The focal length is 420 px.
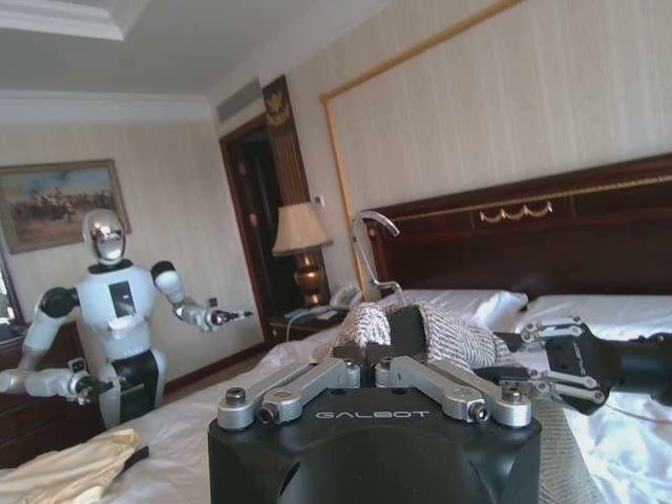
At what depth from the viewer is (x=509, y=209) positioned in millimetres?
1969

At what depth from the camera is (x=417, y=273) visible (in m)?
2.469

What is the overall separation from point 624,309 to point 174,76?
3.350 meters

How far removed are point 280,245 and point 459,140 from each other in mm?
1353

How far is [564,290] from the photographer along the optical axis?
6.146 ft

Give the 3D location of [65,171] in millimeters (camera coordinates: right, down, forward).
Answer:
(-2063, -655, 3103)

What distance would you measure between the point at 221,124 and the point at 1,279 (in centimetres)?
211.1

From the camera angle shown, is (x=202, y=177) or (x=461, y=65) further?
(x=202, y=177)

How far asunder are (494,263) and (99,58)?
2764mm

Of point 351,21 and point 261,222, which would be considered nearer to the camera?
point 351,21

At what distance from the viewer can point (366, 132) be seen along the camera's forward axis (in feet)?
8.452

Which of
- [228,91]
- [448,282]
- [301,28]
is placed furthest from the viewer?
[228,91]

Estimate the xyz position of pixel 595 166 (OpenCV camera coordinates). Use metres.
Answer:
(1.075, -0.383, 1.712)

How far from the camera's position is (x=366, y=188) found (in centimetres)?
268.1

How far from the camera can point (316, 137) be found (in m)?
2.921

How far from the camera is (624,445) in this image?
870mm

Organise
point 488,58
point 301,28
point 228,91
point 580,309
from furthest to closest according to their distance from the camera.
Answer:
point 228,91, point 301,28, point 488,58, point 580,309

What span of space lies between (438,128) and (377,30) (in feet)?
2.282

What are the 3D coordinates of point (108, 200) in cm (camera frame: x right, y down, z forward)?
(-183.7, -46.5, 328.9)

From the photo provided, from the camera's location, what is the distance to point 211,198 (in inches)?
152.57

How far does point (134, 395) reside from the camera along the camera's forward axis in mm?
1875

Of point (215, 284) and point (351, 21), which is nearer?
point (351, 21)

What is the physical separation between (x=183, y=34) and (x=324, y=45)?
899 mm
